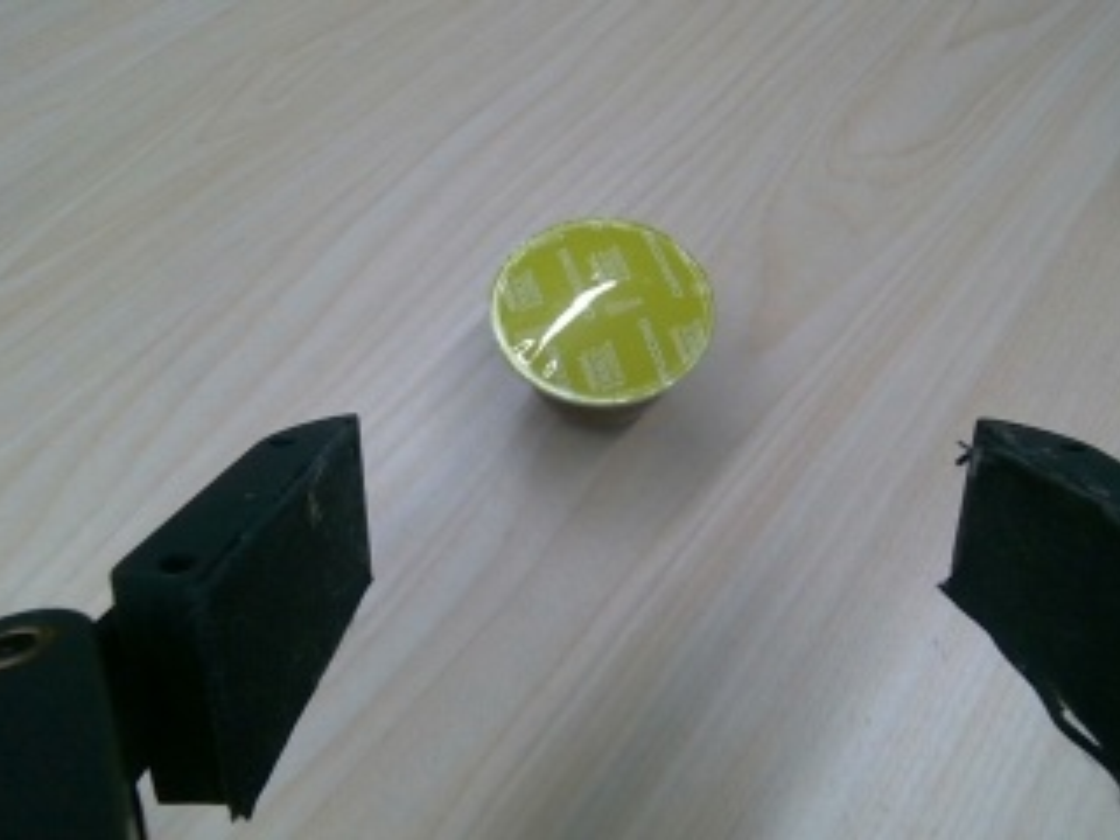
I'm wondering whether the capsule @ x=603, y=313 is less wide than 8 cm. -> yes
